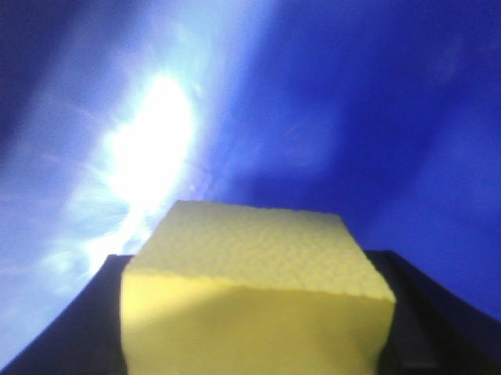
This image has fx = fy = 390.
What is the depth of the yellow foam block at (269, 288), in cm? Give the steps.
Actual span ≈ 5.2 cm
Edges: (122, 288), (388, 288)
Span in pixels = 388 - 122 = 266 px
Distance from the camera = focal length · actual span / span in pixels = 390 · 5.2 / 266 = 7.6 cm
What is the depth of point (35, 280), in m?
0.190
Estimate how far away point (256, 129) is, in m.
0.189
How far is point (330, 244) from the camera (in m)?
0.094
